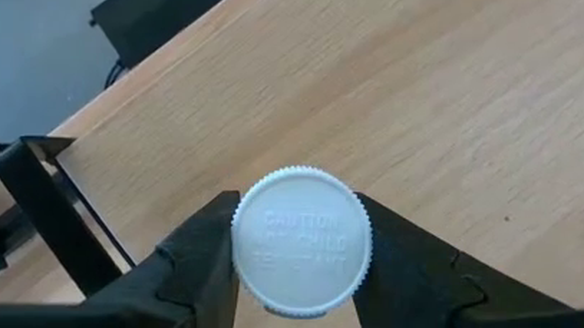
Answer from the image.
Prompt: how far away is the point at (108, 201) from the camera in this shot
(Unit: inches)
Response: 5.8 inches

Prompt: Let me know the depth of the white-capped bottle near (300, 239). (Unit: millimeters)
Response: 87 millimeters

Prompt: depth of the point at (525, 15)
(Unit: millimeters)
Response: 151 millimeters

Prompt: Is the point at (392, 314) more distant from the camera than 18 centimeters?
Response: No

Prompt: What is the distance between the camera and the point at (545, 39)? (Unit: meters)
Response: 0.152 meters

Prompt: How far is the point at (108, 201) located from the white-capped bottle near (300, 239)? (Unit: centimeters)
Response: 8.6 centimeters

